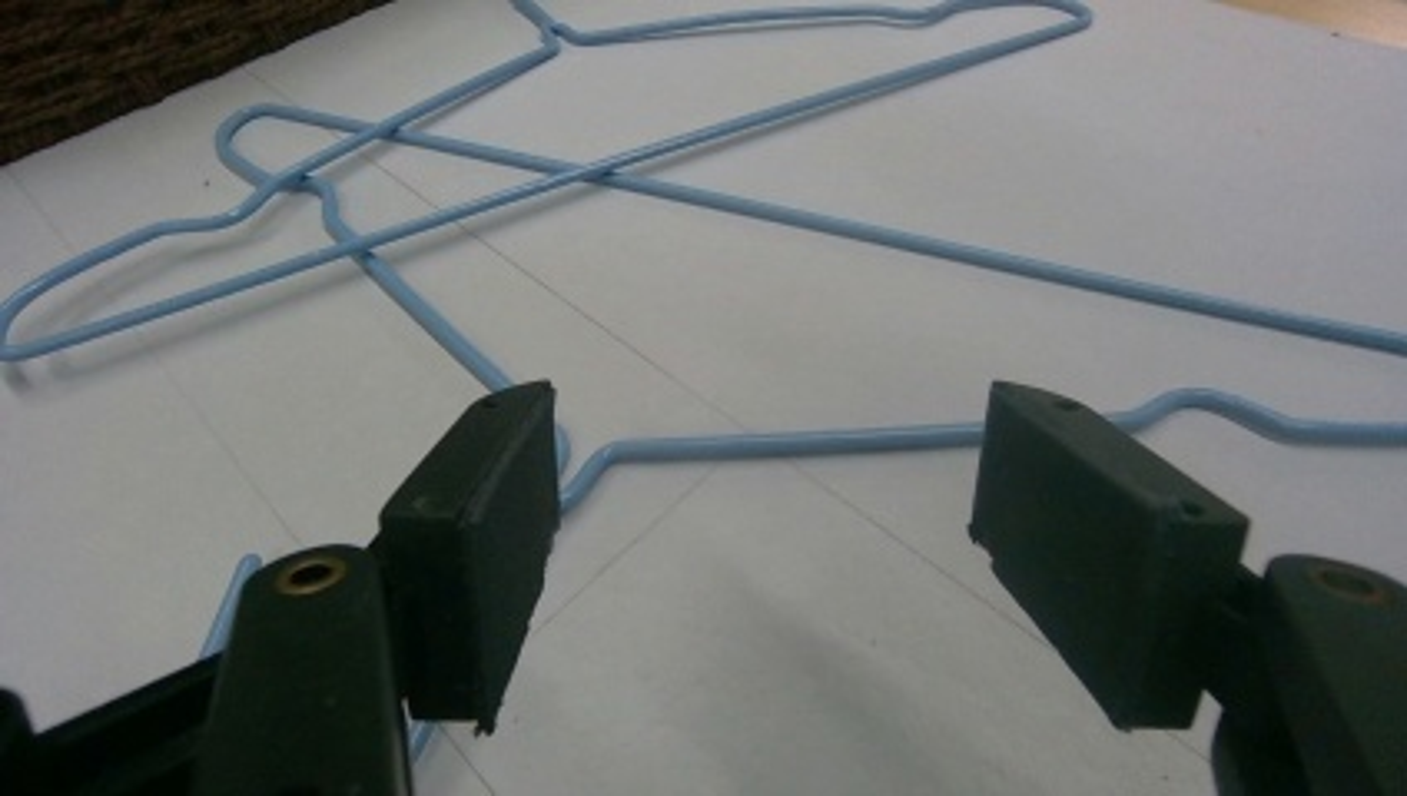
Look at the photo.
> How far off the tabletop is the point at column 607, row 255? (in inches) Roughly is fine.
Approximately 0 inches
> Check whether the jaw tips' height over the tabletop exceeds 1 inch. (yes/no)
Yes
